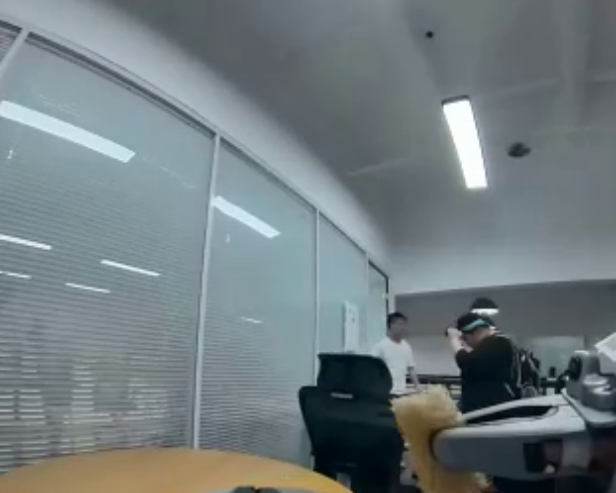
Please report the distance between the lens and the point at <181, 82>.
~169.9 cm.
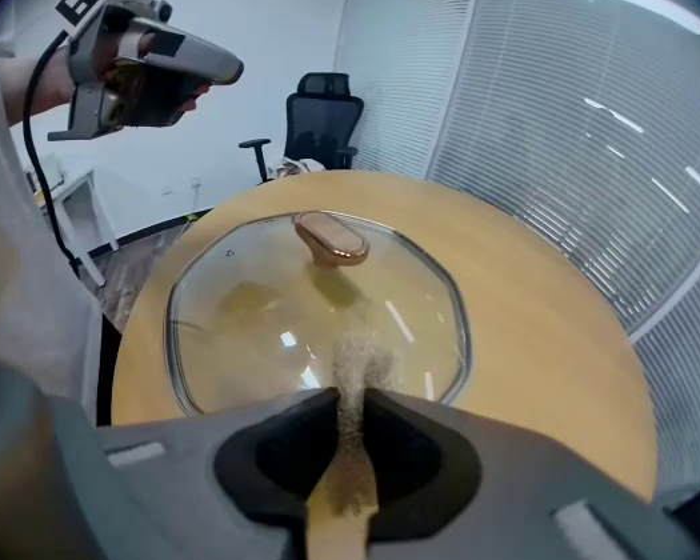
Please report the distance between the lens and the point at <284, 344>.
~15.6 cm.
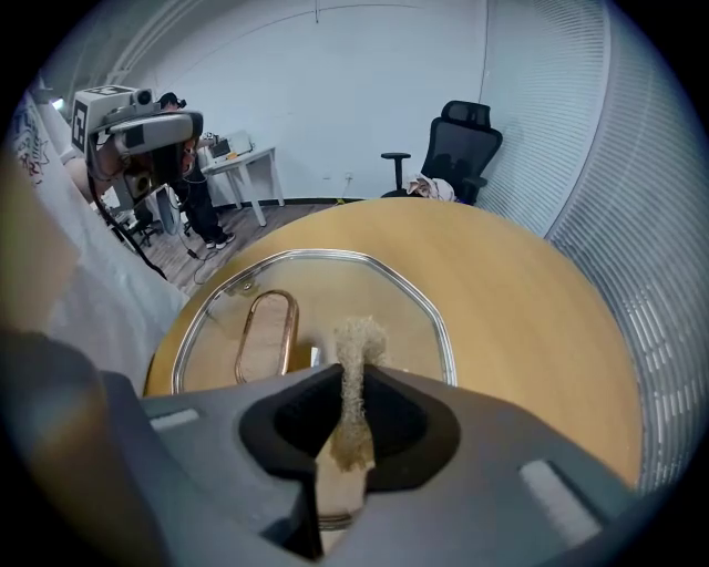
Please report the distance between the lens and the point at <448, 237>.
~29.4 cm.
